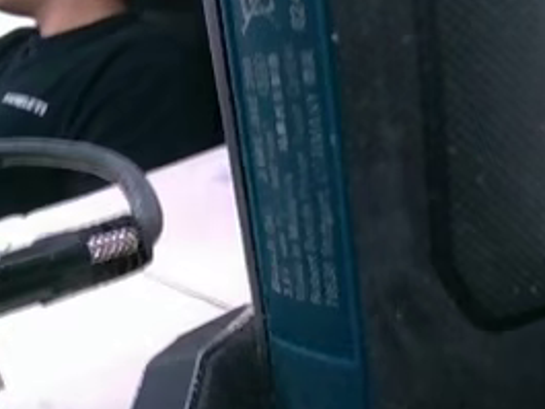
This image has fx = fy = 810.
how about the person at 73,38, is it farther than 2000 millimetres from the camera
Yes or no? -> No.
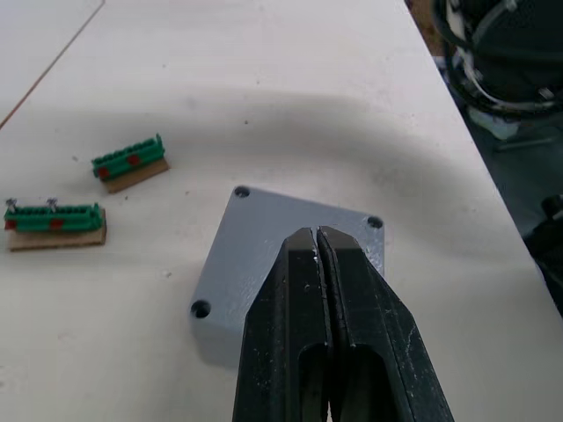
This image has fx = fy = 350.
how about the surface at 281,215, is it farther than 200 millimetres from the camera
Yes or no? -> No.
